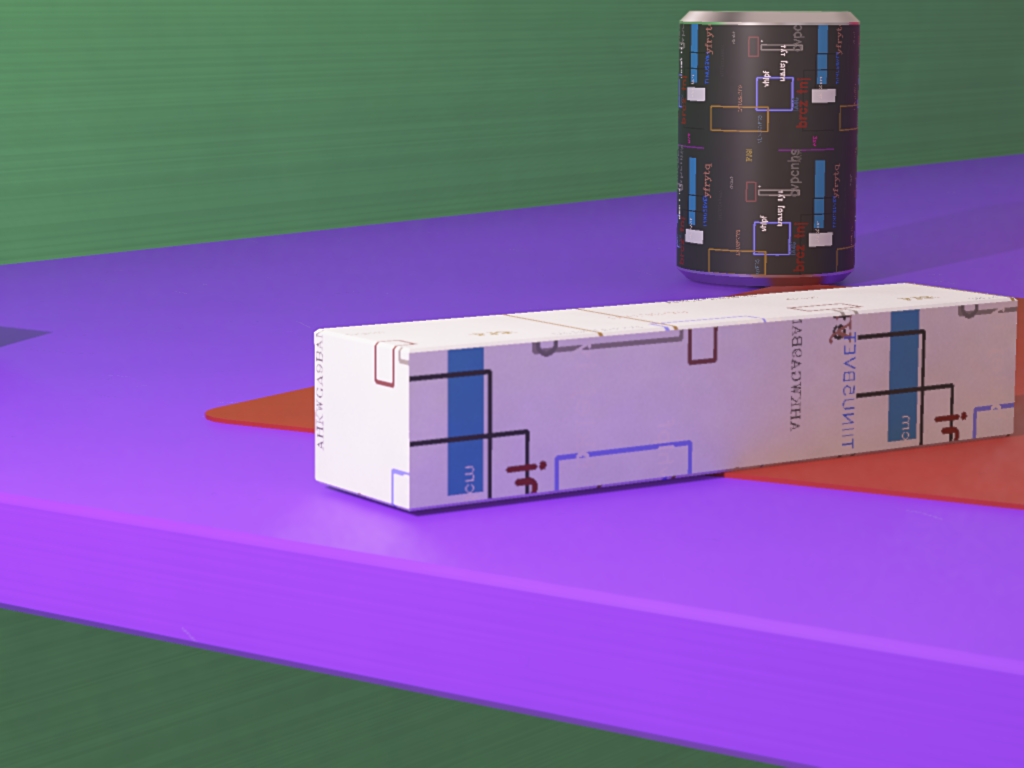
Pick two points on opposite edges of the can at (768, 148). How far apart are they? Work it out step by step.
Real size ≈ 7.2 cm
Opposite edges: (678, 147), (856, 149)
Apparent size = √((856 − 678)² + (149 − 147)²) = 178 px
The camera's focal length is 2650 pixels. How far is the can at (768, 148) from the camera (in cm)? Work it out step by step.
Depth = focal length × real size / apparent size = 2650 × 7.2 / 178 = 107.2 cm
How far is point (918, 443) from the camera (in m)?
0.69
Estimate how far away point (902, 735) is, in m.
0.49
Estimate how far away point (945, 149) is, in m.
1.87
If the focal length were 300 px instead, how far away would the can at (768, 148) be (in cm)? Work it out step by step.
Depth = focal length × real size / apparent size = 300 × 7.2 / 178 = 12.1 cm
